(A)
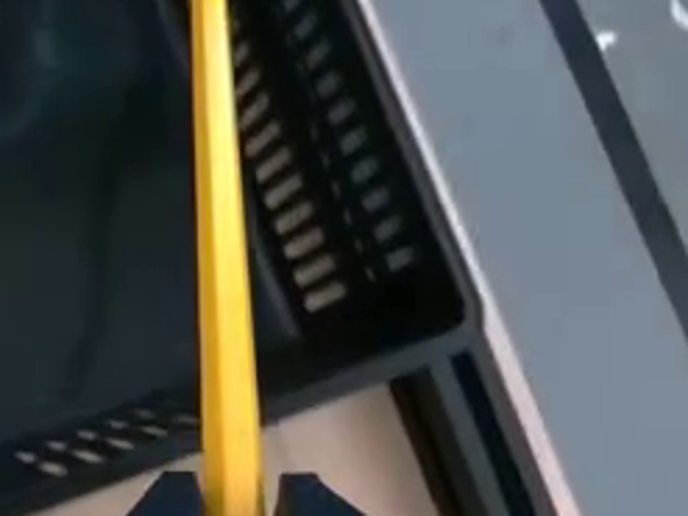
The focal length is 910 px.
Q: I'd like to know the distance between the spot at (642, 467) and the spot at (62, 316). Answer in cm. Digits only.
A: 128.8
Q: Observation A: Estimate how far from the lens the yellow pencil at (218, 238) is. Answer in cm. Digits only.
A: 12.6
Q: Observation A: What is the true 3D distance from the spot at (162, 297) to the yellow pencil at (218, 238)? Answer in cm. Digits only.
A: 9.5
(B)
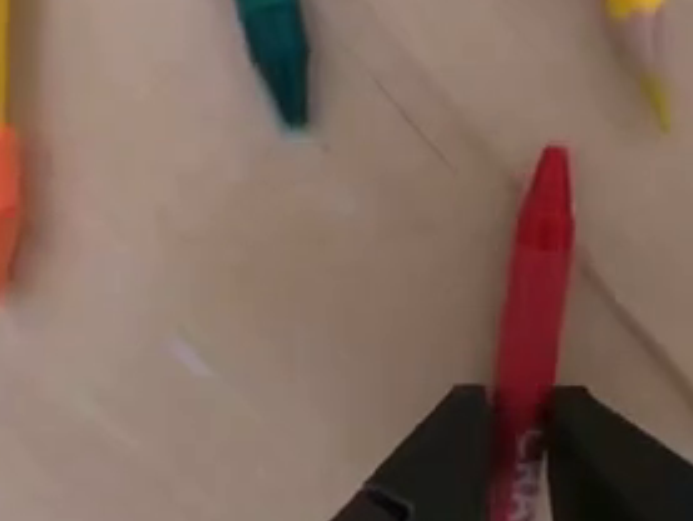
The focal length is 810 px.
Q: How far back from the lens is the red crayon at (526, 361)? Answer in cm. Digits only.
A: 10.4
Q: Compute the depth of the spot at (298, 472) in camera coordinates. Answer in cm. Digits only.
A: 11.6
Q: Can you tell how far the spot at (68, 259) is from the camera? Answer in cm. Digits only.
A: 11.7
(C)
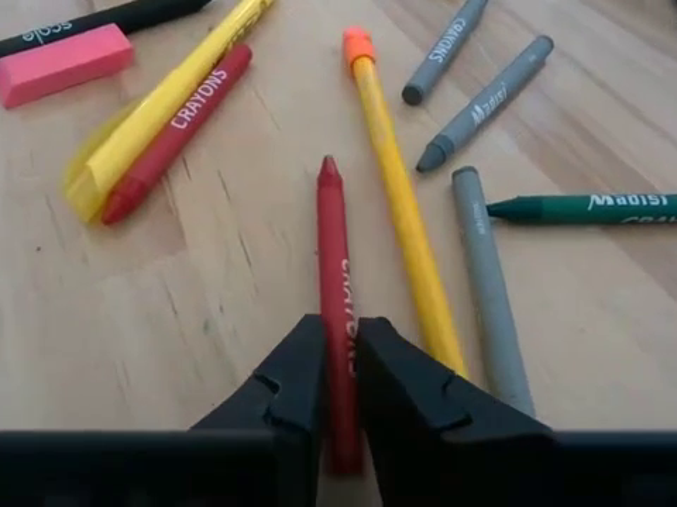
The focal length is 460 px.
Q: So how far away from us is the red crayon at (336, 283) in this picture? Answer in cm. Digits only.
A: 11.4
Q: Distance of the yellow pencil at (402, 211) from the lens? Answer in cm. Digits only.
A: 12.8
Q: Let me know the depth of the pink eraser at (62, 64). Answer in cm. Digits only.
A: 15.3
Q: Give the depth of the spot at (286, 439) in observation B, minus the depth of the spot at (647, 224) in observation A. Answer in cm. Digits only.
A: -137.9
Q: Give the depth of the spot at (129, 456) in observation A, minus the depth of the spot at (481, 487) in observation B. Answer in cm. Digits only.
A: 7.4
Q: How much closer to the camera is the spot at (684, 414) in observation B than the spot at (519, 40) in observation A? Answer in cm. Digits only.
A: 137.7
